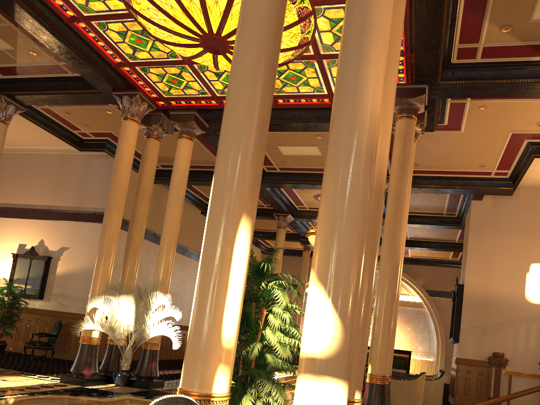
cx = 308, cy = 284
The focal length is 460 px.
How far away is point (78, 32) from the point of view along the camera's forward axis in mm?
7957

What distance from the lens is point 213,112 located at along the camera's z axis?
1027 cm

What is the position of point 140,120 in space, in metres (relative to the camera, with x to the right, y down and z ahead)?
(-3.50, -3.40, 9.53)

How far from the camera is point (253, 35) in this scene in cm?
334

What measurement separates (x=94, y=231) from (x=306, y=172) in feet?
21.1

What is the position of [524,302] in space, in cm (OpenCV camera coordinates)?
(602, 52, 1262)

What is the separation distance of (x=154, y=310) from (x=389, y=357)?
4.63 m

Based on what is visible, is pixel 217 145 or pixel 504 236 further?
pixel 504 236

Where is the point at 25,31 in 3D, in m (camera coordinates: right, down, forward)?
(-5.10, -4.53, 8.22)

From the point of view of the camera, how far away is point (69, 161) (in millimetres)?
14038

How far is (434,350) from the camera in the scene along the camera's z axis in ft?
77.3

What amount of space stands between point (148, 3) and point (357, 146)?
537 cm

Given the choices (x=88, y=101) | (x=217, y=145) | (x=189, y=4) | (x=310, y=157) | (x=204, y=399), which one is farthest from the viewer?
(x=310, y=157)

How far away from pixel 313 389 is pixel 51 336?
11.6m

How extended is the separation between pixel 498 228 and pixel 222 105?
8.27 metres

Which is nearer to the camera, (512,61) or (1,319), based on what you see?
(512,61)

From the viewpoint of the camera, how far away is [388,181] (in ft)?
40.0

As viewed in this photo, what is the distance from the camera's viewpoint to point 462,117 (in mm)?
9400

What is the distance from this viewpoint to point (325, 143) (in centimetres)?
1141

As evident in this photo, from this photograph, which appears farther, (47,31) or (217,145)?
(217,145)

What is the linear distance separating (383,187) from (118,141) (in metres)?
7.34

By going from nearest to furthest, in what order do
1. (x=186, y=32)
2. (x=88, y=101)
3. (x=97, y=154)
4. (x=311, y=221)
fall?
1. (x=186, y=32)
2. (x=88, y=101)
3. (x=97, y=154)
4. (x=311, y=221)

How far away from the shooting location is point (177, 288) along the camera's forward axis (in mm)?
17496
